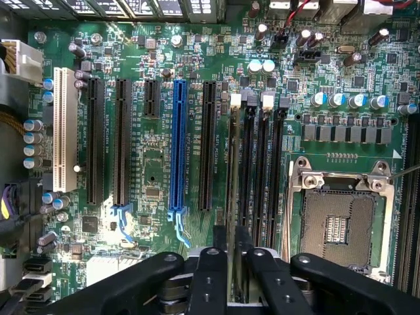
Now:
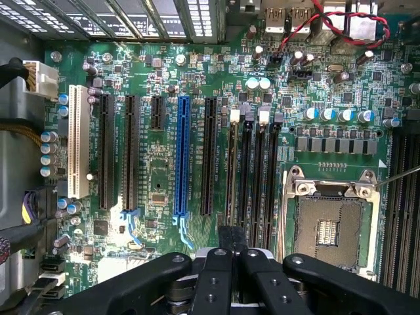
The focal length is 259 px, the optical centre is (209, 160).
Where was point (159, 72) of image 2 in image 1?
[153, 54]
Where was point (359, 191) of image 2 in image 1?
[372, 184]
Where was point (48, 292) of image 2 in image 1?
[32, 294]
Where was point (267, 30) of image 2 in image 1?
[271, 6]
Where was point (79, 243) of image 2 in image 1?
[66, 241]
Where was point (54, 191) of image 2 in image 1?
[38, 185]
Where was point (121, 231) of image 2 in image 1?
[112, 228]
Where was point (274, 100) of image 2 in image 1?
[279, 85]
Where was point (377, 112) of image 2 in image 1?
[391, 98]
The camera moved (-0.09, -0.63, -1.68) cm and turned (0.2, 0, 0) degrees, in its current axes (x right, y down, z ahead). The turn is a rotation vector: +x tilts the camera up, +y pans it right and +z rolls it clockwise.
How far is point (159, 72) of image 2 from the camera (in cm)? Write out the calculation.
In image 1: (153, 54)
Lens distortion: small
With the camera's turn undone = (153, 54) rotated by (-0.2, 0, 0) degrees = (153, 55)
Disparity in y = 55 − 72 = -17 px
Pixels from centre = 55 − 160 = -105 px
Depth = (focal length × move down − pixels from centre × move ahead) ÷ disparity = (259 × (-0.63) − (-105) × (-1.68)) ÷ (-17) = (-163.17 − 176.4) ÷ (-17) = -339.57 ÷ (-17) = 20.0 cm
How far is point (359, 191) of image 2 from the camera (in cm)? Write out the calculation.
In image 1: (372, 184)
Lens distortion: small
With the camera's turn undone = (372, 184) rotated by (-0.2, 0, 0) degrees = (372, 185)
Disparity in x = 372 − 359 = 13 px
Pixels from centre = 372 − 209 = 163 px
Depth = (focal length × move right − pixels from centre × move ahead) ÷ disparity = (259 × (-0.09) − 163 × (-1.68)) ÷ 13 = (-23.31 − (-273.84)) ÷ 13 = 250.53 ÷ 13 = 19.3 cm
